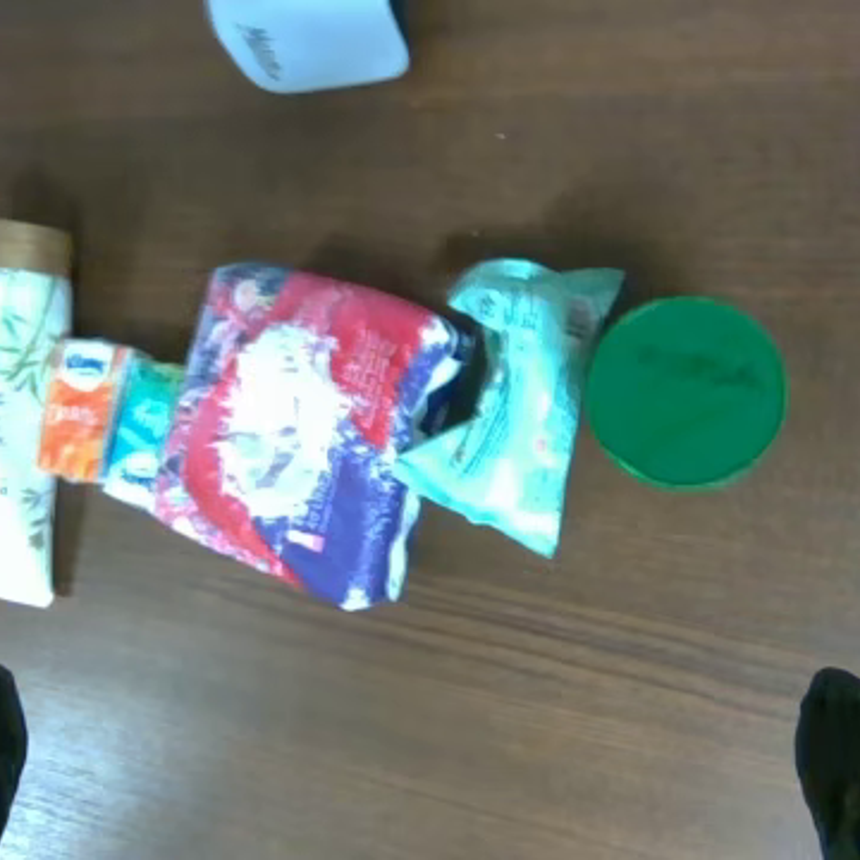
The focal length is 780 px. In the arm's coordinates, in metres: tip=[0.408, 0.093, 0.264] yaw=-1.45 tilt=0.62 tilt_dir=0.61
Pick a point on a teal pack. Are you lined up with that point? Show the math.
Teal pack: pixel (486, 469)
Spot straight below the gripper: (595, 567)
Gap right in the image ≈ -0.040 m
Gap up in the image ≈ 0.042 m
Image right, in the arm's axes = (cos(yaw), sin(yaw)) = (cos(-1.45), sin(-1.45)) = (0.121, -0.993)
Image up, in the arm's axes = (-sin(yaw), cos(yaw)) = (0.993, 0.121)
Move = gap right × image right + gap up × image up = -0.040 × (0.121, -0.993) + 0.042 × (0.993, 0.121) = (0.037, 0.045) m
New position = tip + move = (0.408, 0.093) + (0.037, 0.045) = (0.445, 0.138) m
Distance to move = √(0.037² + 0.045²) = 0.058 m
Lined up (within 0.02 m)? 0.058 ≥ 0.02, so no
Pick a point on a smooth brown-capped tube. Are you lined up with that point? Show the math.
Smooth brown-capped tube: pixel (17, 247)
Spot straight below the gripper: (595, 567)
Gap right in the image ≈ -0.294 m
Gap up in the image ≈ 0.165 m
Image right, in the arm's axes = (cos(yaw), sin(yaw)) = (cos(-1.45), sin(-1.45)) = (0.121, -0.993)
Image up, in the arm's axes = (-sin(yaw), cos(yaw)) = (0.993, 0.121)
Move = gap right × image right + gap up × image up = -0.294 × (0.121, -0.993) + 0.165 × (0.993, 0.121) = (0.128, 0.312) m
New position = tip + move = (0.408, 0.093) + (0.128, 0.312) = (0.536, 0.405) m
Distance to move = √(0.128² + 0.312²) = 0.337 m
Lined up (within 0.02 m)? 0.337 ≥ 0.02, so no
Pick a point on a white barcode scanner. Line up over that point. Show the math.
White barcode scanner: pixel (304, 46)
Spot straight below the gripper: (595, 567)
Gap right in the image ≈ -0.132 m
Gap up in the image ≈ 0.253 m
Image right, in the arm's axes = (cos(yaw), sin(yaw)) = (cos(-1.45), sin(-1.45)) = (0.121, -0.993)
Image up, in the arm's axes = (-sin(yaw), cos(yaw)) = (0.993, 0.121)
Move = gap right × image right + gap up × image up = -0.132 × (0.121, -0.993) + 0.253 × (0.993, 0.121) = (0.235, 0.162) m
New position = tip + move = (0.408, 0.093) + (0.235, 0.162) = (0.643, 0.255) m
Distance to move = √(0.235² + 0.162²) = 0.285 m
Lined up already (within 0.02 m)? 0.285 ≥ 0.02, so no
